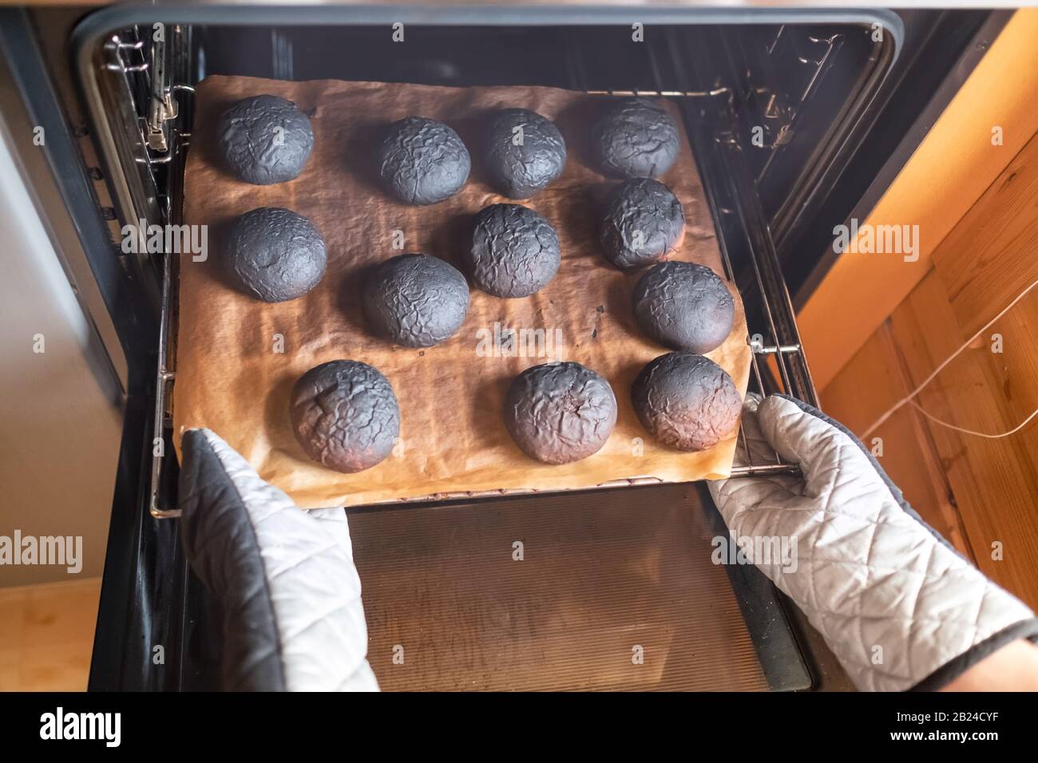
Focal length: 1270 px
Input: For a 230 mm opening, is the parchment paper narrow enough?
Output: No.
Input: For a 120 mm opening, is the round burnt bun near (686, 401) narrow enough?
Output: Yes.
Input: Please report the distance between the lens and the white quilted oven mitt near (272, 576). I need it in mm. Roughly is fine.
Output: About 708 mm from the camera.
